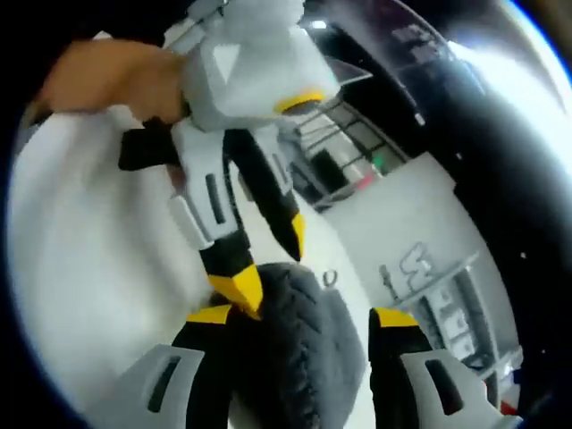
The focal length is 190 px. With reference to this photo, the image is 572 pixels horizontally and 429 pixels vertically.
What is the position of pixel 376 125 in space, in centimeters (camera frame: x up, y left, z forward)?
(220.9, -178.6, 365.8)

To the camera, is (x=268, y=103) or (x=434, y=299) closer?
(x=268, y=103)

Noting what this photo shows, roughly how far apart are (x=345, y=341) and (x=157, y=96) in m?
0.275

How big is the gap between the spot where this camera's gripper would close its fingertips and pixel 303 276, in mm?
19

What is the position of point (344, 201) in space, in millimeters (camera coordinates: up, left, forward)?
(318, -701, 2809)

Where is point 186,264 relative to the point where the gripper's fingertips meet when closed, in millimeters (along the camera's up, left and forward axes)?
(20, 105, 9)

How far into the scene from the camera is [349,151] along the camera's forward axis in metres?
3.821

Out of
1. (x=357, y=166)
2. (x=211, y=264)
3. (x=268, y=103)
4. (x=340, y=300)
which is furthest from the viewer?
(x=357, y=166)

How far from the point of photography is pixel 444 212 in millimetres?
2191

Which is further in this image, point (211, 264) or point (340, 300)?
point (340, 300)

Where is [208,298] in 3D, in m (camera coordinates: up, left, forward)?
(-0.065, 0.076, 0.139)

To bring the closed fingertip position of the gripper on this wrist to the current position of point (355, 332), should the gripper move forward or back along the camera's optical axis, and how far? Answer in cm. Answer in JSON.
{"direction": "forward", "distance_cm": 9.5}

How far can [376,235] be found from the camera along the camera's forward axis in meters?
2.549

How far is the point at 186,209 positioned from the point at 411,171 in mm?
3097

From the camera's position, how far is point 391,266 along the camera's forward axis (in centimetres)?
236.5

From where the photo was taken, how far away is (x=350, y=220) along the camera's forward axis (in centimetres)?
273.3

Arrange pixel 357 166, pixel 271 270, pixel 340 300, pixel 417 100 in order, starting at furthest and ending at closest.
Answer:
pixel 357 166
pixel 417 100
pixel 340 300
pixel 271 270

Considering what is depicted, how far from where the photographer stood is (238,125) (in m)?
0.093

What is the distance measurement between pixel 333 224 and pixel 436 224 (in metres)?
1.581

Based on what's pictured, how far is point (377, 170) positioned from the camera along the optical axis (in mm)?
3438

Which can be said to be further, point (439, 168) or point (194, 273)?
point (439, 168)

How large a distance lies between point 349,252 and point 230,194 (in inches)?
107.03

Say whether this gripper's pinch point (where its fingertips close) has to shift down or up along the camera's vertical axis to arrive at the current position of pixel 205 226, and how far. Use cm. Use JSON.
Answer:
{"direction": "up", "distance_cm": 5.3}

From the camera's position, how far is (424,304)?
196.1cm

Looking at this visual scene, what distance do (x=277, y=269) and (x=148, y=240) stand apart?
0.339 feet

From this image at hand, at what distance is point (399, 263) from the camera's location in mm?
2329

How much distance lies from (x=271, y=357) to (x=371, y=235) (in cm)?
270.6
